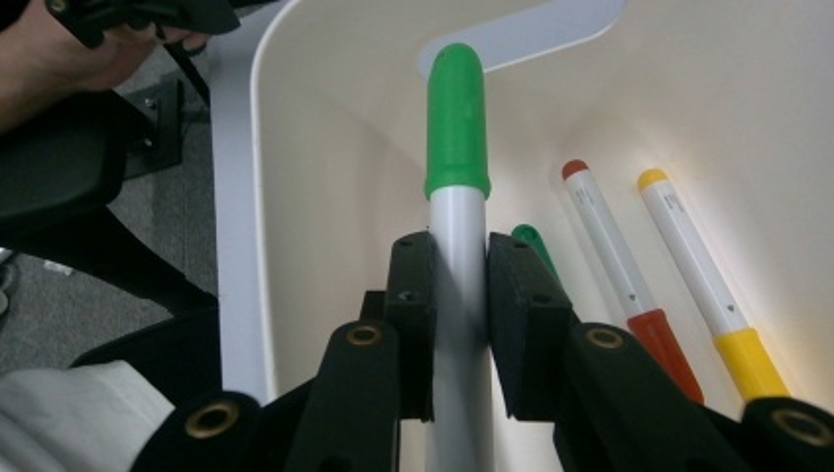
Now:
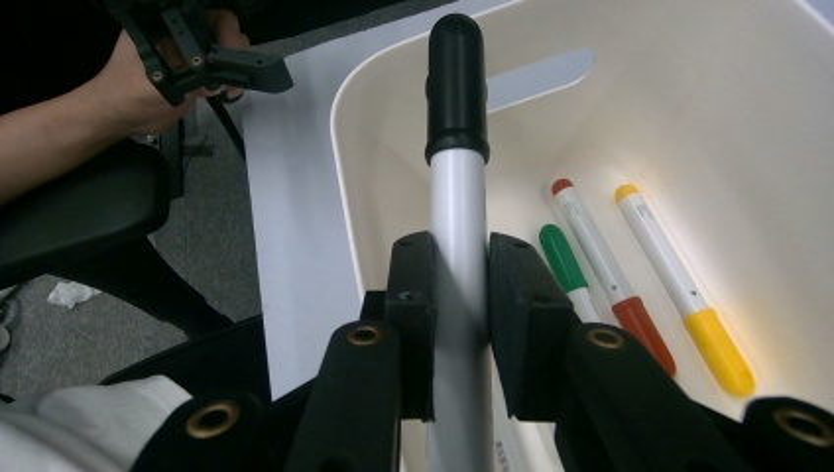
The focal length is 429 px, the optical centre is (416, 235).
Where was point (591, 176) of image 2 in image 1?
[610, 157]
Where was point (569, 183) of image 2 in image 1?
[583, 166]
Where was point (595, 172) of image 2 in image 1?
[615, 152]
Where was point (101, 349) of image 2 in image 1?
[97, 317]
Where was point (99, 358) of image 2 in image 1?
[95, 327]
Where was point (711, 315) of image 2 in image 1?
[750, 337]
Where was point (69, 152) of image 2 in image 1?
[1, 109]
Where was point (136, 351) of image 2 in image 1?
[132, 320]
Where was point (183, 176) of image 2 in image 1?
[182, 143]
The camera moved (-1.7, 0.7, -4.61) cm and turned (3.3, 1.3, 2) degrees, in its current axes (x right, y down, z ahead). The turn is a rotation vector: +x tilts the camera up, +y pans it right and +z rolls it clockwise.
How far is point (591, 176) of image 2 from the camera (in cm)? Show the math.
Match in image 1: (610, 157)
Lens distortion: small
Corrected for the turn = (610, 157) rotated by (-3.3, -1.3, -2) degrees = (594, 177)
Shift in x = 594 - 591 = 3 px, too small to triangulate
Depth by eye ~ 28.6 cm
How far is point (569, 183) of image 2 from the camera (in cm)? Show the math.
Match in image 1: (583, 166)
Lens distortion: small
Corrected for the turn = (583, 166) rotated by (-3.3, -1.3, -2) degrees = (569, 186)
Shift in y = 186 - 183 = 3 px, too small to triangulate
Depth by eye ~ 28.5 cm
